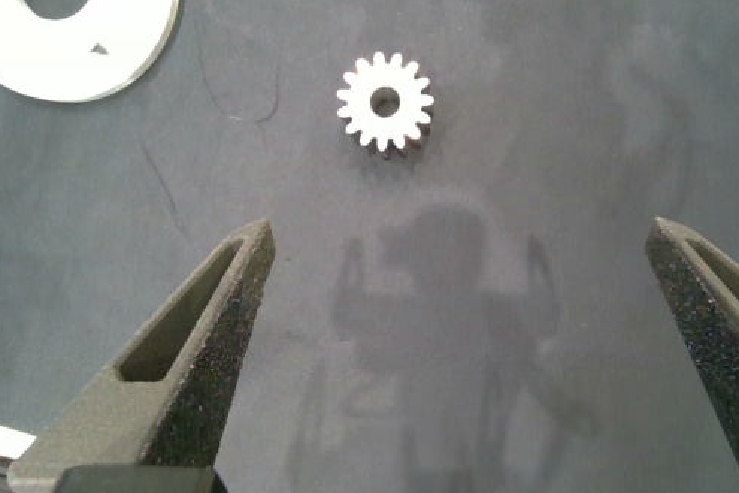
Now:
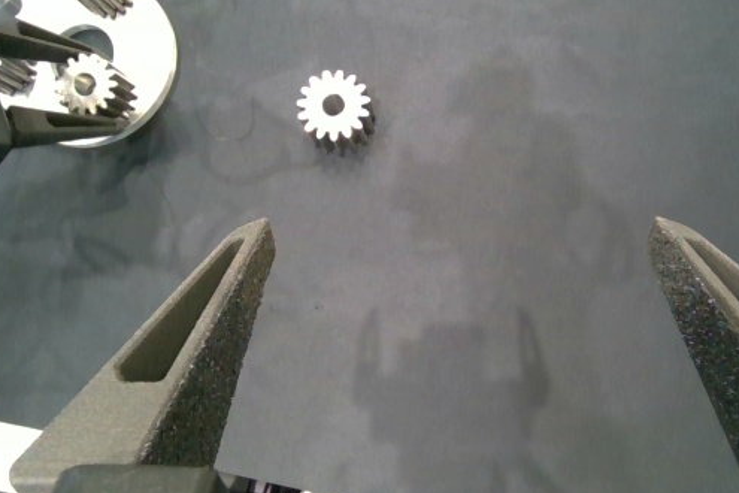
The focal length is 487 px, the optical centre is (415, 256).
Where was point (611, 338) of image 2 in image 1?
[673, 411]
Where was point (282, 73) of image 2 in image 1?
[319, 37]
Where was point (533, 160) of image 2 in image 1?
[623, 193]
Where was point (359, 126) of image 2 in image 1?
[415, 135]
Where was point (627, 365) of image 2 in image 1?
[685, 441]
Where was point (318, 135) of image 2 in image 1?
[362, 140]
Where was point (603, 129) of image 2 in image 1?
[717, 163]
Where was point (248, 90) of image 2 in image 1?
[272, 54]
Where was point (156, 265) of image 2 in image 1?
[154, 267]
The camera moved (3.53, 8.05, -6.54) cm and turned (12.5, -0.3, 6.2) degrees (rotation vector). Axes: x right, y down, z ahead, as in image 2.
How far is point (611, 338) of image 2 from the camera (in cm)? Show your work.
Match in image 1: (673, 411)
Lens distortion: small
Without the rotation = (673, 411) rotated by (-12.5, 0.3, -6.2) degrees = (724, 506)
Disparity in y = 506 - 338 = 168 px
Pixels from centre = 506 - 256 = 250 px
Depth = (focal length * move down - pixels from centre * move ahead) / disparity = (487 * 8.05 - 250 * (-6.54)) / 168 = (3920.35 - (-1635)) / 168 = 5555.35 / 168 = 33.1 cm
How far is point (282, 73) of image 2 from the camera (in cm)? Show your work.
Match in image 1: (319, 37)
Lens distortion: small
Without the rotation = (319, 37) rotated by (-12.5, 0.3, -6.2) degrees = (312, 165)
Disparity in y = 165 - 73 = 92 px
Pixels from centre = 165 - 256 = -91 px
Depth = (focal length * move down - pixels from centre * move ahead) / disparity = (487 * 8.05 - (-91) * (-6.54)) / 92 = (3920.35 - 595.14) / 92 = 3325.21 / 92 = 36.1 cm
